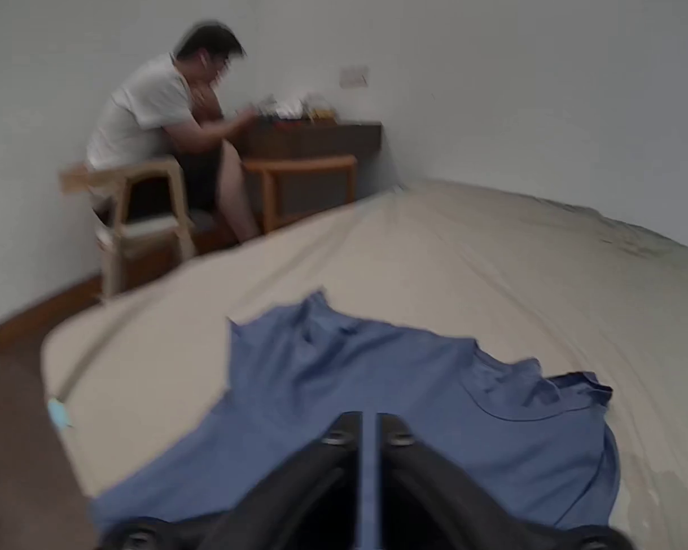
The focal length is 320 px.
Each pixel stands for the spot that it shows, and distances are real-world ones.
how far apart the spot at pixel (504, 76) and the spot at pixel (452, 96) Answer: 0.24 metres.
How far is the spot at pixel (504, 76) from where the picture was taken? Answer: 1.02 metres.
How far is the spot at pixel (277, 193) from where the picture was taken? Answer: 1.07 metres.
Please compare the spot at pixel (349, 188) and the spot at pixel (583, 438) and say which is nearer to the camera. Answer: The spot at pixel (583, 438).
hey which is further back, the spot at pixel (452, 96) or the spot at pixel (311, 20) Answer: The spot at pixel (311, 20).
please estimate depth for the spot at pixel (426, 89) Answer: 1.25 metres.
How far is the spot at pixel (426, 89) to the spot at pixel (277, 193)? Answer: 0.82 metres.
